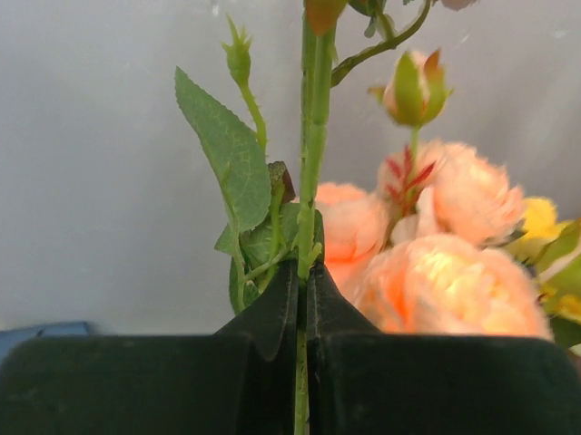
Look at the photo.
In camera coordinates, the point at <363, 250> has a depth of 0.169 meters.
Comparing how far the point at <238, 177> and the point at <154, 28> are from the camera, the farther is the point at <154, 28>.
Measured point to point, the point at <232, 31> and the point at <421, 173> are 0.153 meters apart.
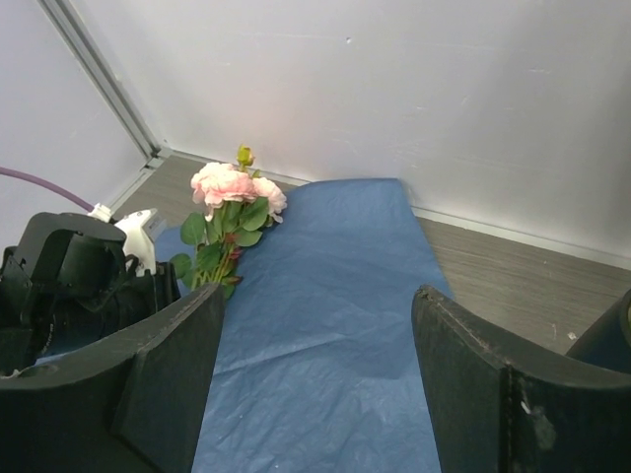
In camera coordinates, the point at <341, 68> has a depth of 0.503 meters.
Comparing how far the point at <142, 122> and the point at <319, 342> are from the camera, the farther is the point at <142, 122>.
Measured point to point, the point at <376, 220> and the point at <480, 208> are 0.138 meters apart.
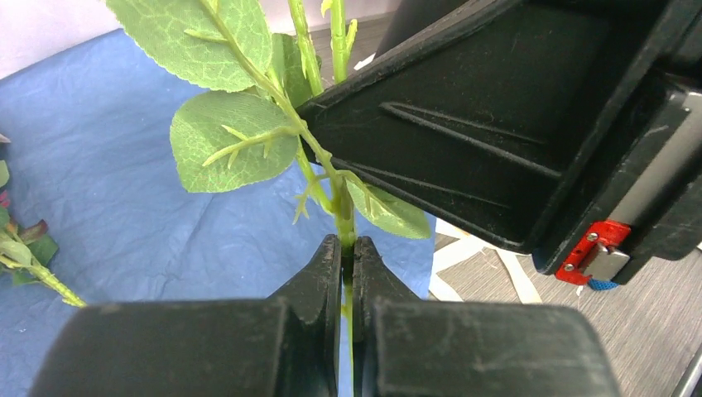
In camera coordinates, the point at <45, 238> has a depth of 0.329 meters.
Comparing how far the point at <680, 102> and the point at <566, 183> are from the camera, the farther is the point at <566, 183>.
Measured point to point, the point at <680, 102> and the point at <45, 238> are 0.436 meters apart.
